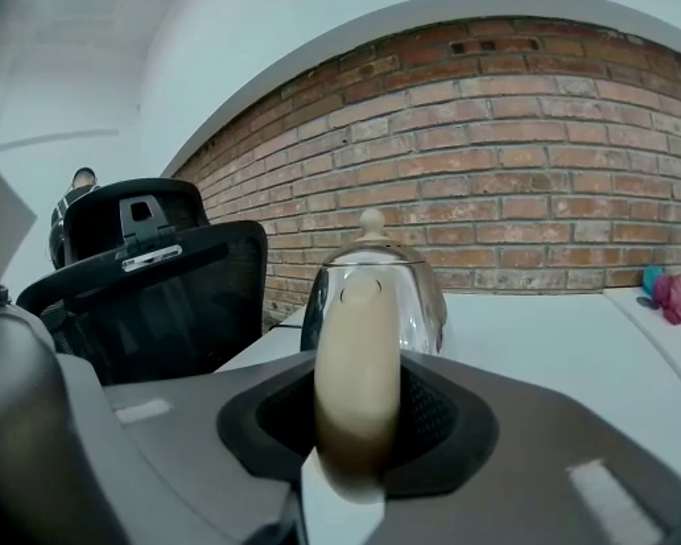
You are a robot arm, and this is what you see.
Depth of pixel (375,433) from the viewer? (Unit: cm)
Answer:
About 7.5 centimetres
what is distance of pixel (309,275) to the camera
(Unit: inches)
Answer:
About 29.4 inches
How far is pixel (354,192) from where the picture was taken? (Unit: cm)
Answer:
About 54.3 centimetres
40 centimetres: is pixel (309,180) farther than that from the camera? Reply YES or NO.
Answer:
YES
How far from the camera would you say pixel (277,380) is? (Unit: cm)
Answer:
About 7.6 centimetres
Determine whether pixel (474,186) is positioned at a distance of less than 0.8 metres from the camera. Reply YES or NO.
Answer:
YES
